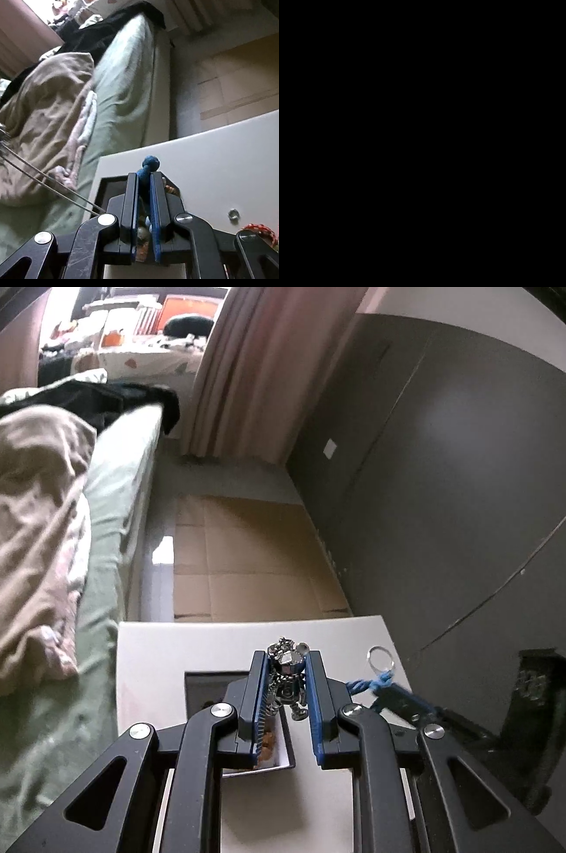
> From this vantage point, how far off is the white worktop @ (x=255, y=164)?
22.9 centimeters
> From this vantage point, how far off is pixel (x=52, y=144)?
49.8 centimeters
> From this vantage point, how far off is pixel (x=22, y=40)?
153.7 centimeters
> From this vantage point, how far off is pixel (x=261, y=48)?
91.4 centimeters
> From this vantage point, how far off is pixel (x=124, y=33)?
90.1 centimeters
